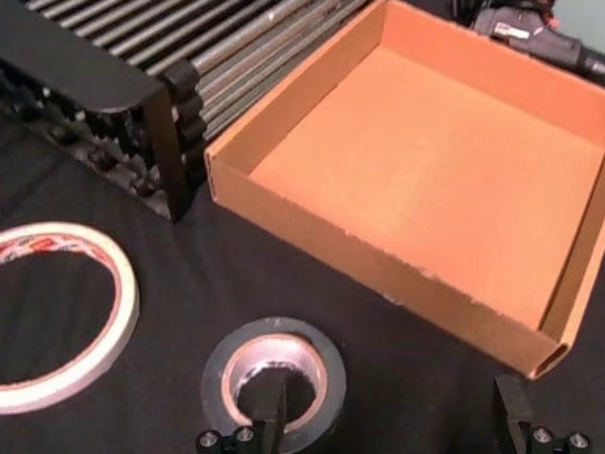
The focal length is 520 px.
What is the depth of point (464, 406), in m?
0.243
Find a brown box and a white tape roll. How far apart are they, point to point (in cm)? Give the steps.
Brown box: pixel (444, 168), depth ≈ 33.2 cm
White tape roll: pixel (12, 244), depth ≈ 25.4 cm
Offset across the image ≈ 23.1 cm
Depth offset = 33.2 - 25.4 = 7.8 cm
Distance = √(offset across the image² + depth offset²) = √(23.1² + 7.8²) = 24.4 cm
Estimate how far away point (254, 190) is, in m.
0.263
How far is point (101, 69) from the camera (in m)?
0.216
